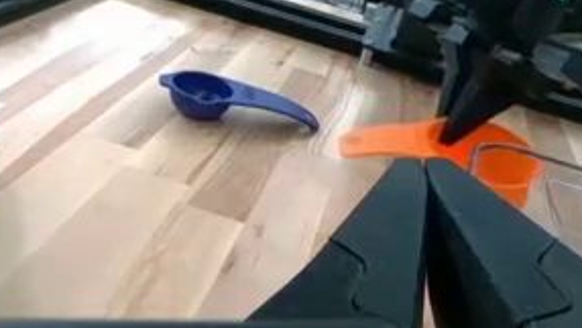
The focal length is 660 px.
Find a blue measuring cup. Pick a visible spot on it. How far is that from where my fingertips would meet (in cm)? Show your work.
Where the fingertips would meet: at (429, 190), depth ≈ 11.0 cm
Blue measuring cup: at (208, 92), depth ≈ 54.2 cm
Forward = object depth − fingertip depth = 54.2 − 11.0 = 43.2 cm
Right of the fingertips ≈ -14.1 cm
Down from the fingertips ≈ -0.4 cm
Straight-line distance = √(forward² + right² + down²) = √(43.2² + (-14.1)² + (-0.4)²) = 45.4 cm
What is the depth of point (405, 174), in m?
0.098
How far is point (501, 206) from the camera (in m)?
0.085
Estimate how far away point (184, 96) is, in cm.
51.2
